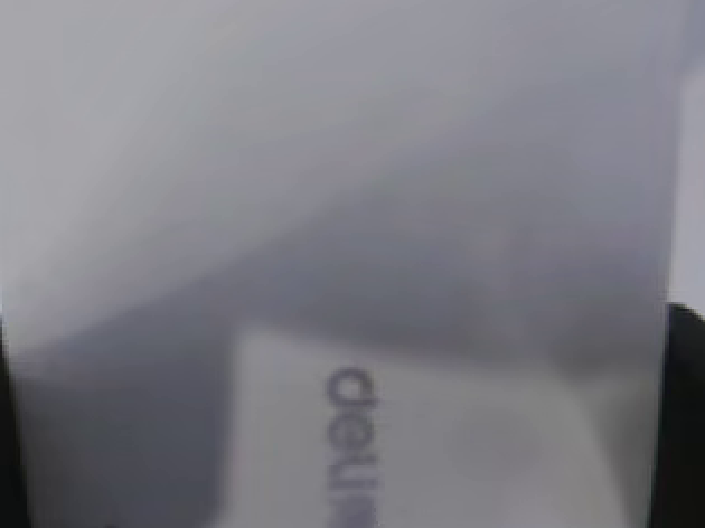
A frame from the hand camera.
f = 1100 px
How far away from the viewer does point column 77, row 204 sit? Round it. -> 0.09 meters
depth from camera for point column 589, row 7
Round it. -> 0.09 meters
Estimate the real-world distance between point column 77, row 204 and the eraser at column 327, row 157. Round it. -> 0.02 meters
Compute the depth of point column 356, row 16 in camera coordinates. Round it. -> 0.09 meters
